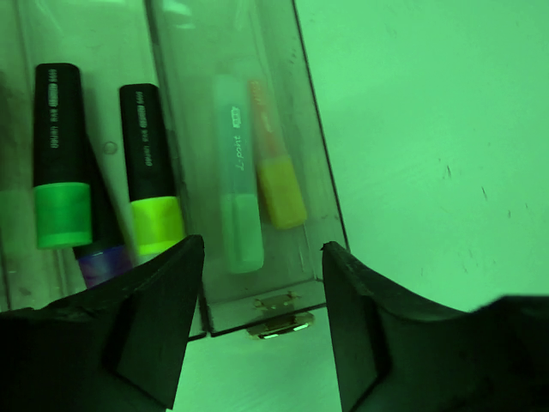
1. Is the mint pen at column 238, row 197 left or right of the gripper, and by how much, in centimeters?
1.8 cm to the left
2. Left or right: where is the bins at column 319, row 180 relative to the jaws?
right
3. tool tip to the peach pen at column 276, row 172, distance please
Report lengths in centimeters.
7.8 cm
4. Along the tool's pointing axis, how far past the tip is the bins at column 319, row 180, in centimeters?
8.6 cm
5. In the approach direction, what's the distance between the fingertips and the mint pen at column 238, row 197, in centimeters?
6.0 cm
